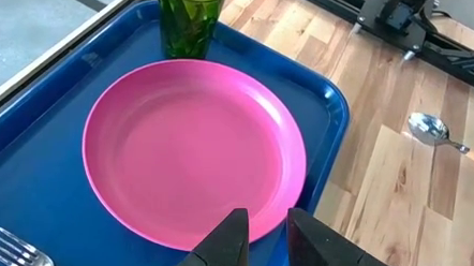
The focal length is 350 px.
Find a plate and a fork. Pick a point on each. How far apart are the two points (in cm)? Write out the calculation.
Plate: at (192, 142), depth ~ 42.7 cm
Fork: at (12, 251), depth ~ 32.8 cm
Difference across the image ~ 19.4 cm
Depth difference = 42.7 - 32.8 = 9.9 cm
Distance = sqrt(difference across the image**2 + depth difference**2) = sqrt(19.4**2 + 9.9**2) = 21.8 cm
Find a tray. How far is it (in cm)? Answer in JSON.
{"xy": [9, 183], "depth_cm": 35.9}
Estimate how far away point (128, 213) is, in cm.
34.7
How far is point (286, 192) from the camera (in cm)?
40.1
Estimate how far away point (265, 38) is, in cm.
57.0
